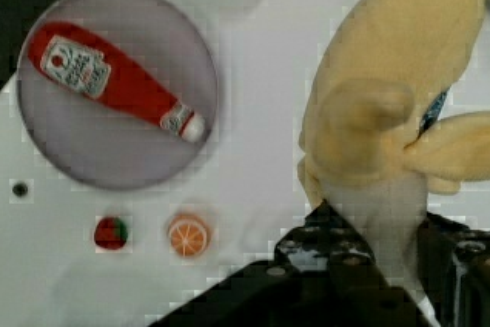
- is the orange slice less than 36 mm across
- no
- Looking at the frame, which way is the round grey plate seen at (116, 153) from the orange slice, up or down?
- up
- Camera stays still; the round grey plate seen at (116, 153) moves. Right or left to be horizontally centred?
- right
